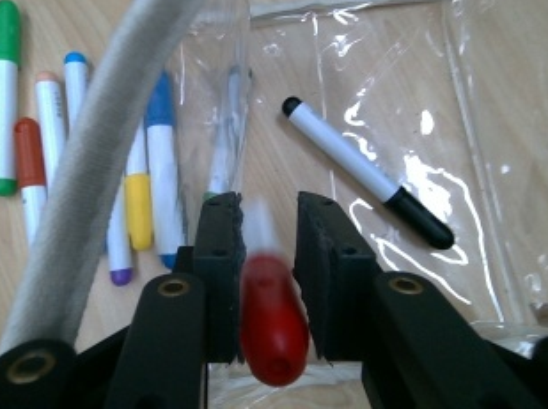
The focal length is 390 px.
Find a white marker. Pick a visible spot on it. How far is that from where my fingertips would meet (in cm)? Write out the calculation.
Where the fingertips would meet: pixel (265, 219), depth ≈ 11.2 cm
White marker: pixel (309, 123), depth ≈ 24.5 cm
Ahead = object depth − fingertip depth = 24.5 − 11.2 = 13.3 cm
Right of the fingertips ≈ 3.8 cm
Down from the fingertips ≈ -5.3 cm
Distance = √(ahead² + right² + down²) = √(13.3² + 3.8² + (-5.3)²) = 14.8 cm
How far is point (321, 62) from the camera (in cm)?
26.6
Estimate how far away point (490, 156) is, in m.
0.256
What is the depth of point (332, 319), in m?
0.074
